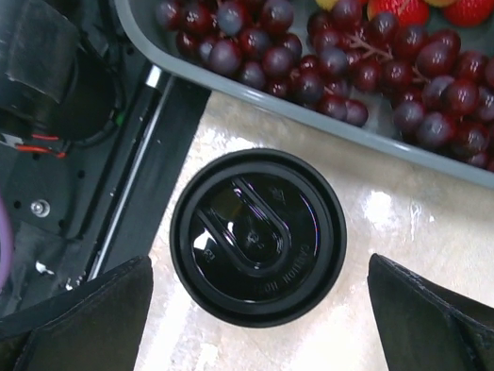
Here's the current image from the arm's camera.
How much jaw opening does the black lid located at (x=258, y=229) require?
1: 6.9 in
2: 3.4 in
2
